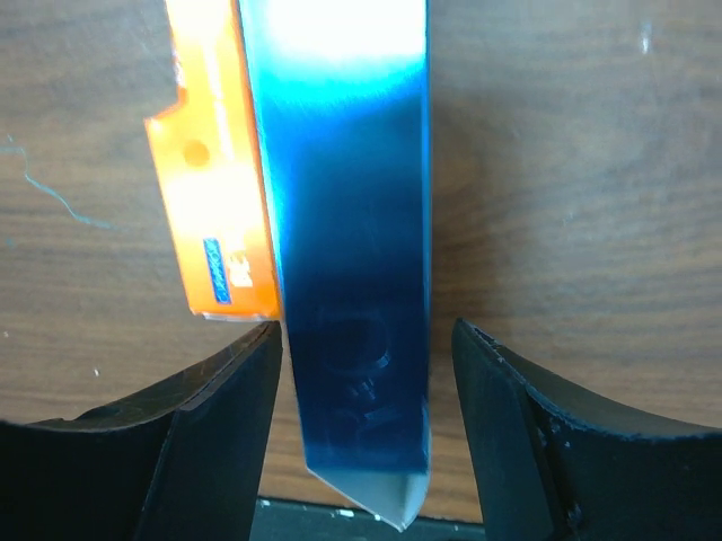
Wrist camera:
The camera depth at the spot at x=160, y=242 is 182mm.
The straight-line distance between the spot at x=160, y=242 and the spot at x=328, y=79 is 117mm.
Of the spot at x=328, y=79 and the spot at x=415, y=366, the more remote from the camera is the spot at x=415, y=366.
The picture puts the spot at x=477, y=466 at a depth of 114mm.
The distance between the lens and the spot at x=255, y=286 is 138mm.
In this image, the depth of the spot at x=478, y=30 is roughly 133mm.
